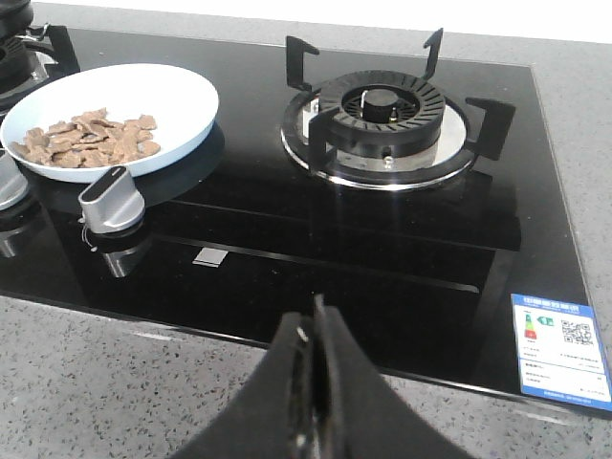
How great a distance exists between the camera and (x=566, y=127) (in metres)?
0.450

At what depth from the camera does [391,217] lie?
13.65 inches

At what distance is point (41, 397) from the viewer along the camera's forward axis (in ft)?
0.829

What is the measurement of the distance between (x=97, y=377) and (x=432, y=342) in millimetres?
188

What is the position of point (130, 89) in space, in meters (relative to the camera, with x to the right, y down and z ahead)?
(-0.175, -0.131, 0.481)

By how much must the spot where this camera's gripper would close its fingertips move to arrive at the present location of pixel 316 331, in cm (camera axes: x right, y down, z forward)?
(0.0, -0.8, -1.7)

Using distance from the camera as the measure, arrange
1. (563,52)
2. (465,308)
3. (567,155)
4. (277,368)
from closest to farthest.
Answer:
(277,368)
(465,308)
(567,155)
(563,52)

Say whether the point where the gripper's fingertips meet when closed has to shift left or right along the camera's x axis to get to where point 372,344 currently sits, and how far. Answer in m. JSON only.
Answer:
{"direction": "right", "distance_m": 0.037}

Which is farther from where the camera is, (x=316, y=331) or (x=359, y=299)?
(x=359, y=299)

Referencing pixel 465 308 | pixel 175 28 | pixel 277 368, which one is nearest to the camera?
pixel 277 368

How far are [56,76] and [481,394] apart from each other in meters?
0.513

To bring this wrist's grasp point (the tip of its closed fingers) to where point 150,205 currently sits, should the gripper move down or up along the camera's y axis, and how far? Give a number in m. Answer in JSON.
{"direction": "up", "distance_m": 0.042}

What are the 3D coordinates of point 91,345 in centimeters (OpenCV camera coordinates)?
(-12.3, 7.4, 27.6)

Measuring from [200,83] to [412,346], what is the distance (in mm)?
332

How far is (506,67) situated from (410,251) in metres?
0.334

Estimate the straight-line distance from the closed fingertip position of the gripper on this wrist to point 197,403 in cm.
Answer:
16.0

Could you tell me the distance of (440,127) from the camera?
40.8cm

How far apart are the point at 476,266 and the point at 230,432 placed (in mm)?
274

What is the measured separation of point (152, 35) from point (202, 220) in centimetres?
37.8

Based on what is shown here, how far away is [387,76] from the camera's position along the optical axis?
44.9 centimetres

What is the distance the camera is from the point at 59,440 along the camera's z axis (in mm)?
236

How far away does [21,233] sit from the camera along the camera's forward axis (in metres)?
0.340

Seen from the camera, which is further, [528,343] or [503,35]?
[503,35]

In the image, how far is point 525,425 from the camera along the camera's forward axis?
0.241 m

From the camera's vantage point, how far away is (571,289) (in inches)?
11.65

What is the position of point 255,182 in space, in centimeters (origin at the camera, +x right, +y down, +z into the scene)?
(-3.8, -2.9, 38.0)

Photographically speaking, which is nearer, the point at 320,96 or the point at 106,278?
the point at 106,278
